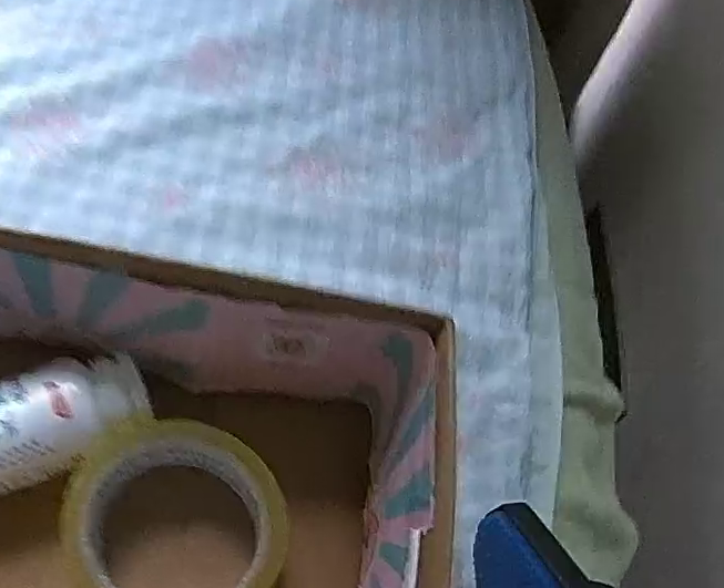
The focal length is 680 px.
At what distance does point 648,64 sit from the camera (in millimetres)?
677

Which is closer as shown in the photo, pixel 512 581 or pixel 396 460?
pixel 512 581

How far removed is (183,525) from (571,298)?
290 mm

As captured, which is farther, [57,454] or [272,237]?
[272,237]

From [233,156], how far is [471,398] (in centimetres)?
20.0

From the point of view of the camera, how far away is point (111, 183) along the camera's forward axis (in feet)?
1.22

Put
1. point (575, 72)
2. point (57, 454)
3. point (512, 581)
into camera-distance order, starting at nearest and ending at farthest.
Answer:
point (512, 581)
point (57, 454)
point (575, 72)

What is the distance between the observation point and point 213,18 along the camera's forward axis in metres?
0.46

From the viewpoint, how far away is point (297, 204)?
40.2 centimetres

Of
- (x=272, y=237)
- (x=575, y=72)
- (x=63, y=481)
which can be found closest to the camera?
(x=63, y=481)

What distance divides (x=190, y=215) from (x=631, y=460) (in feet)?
1.47

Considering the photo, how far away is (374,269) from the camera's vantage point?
39.5cm

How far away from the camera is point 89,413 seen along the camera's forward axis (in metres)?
0.27

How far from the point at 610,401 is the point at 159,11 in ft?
1.36

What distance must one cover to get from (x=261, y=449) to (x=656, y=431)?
1.299 feet

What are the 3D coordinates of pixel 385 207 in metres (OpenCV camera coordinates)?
(0.015, -0.053, 0.419)

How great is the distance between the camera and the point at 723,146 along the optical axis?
54.5cm

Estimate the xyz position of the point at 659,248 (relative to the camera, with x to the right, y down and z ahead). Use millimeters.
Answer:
(294, -45, 619)

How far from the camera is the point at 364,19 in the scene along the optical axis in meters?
0.50

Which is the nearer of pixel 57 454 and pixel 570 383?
pixel 57 454

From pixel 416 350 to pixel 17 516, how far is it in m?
0.20

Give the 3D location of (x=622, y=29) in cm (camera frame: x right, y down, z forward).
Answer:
(32.8, -30.8, 73.2)

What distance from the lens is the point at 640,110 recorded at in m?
0.69
